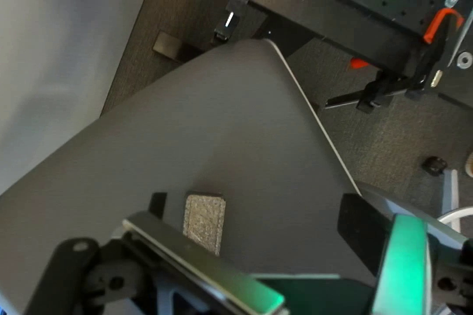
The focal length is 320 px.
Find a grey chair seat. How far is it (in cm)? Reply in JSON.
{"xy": [217, 131], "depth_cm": 42.0}
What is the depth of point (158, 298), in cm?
9.8
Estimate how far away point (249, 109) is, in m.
0.418
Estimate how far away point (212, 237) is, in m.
0.419
